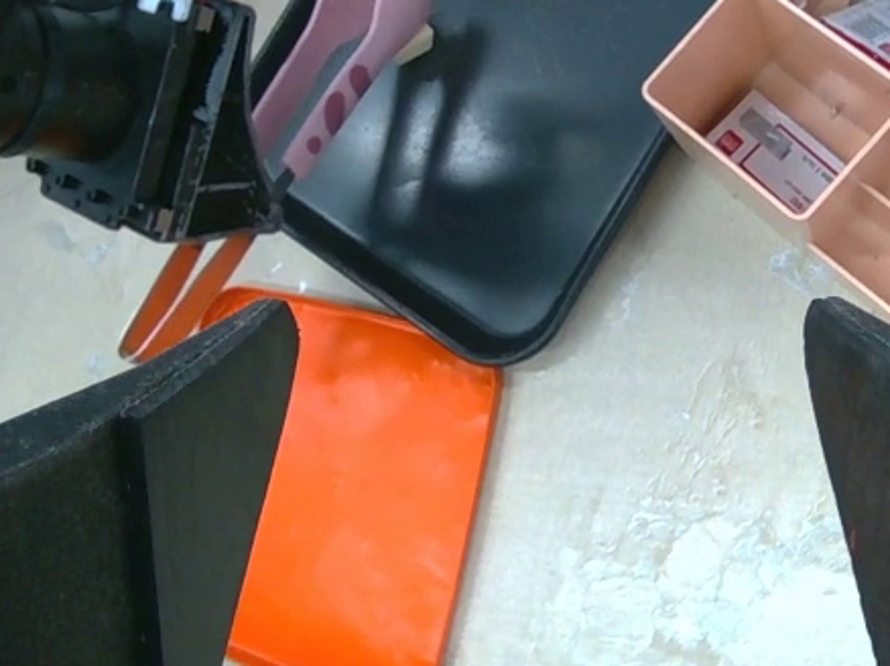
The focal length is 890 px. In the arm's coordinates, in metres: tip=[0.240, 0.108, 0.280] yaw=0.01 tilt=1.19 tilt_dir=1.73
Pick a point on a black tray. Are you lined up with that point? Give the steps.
Black tray: at (466, 200)
Going straight down, the gripper lands at: (763, 410)
Gap right in the image: about -0.147 m
Gap up in the image: about 0.113 m
Image right, in the arm's axes = (cos(yaw), sin(yaw)) = (cos(0.01), sin(0.01)) = (1.000, 0.010)
Image up, in the arm's axes = (-sin(yaw), cos(yaw)) = (-0.010, 1.000)
Move = gap right * image right + gap up * image up = -0.147 * (1.000, 0.010) + 0.113 * (-0.010, 1.000) = (-0.148, 0.112) m
New position = tip + move = (0.240, 0.108) + (-0.148, 0.112) = (0.092, 0.220) m
Length of the move = sqrt((-0.148)^2 + 0.112^2) = 0.186 m
Lined up (within 0.02 m)? 0.186 >= 0.02, so no
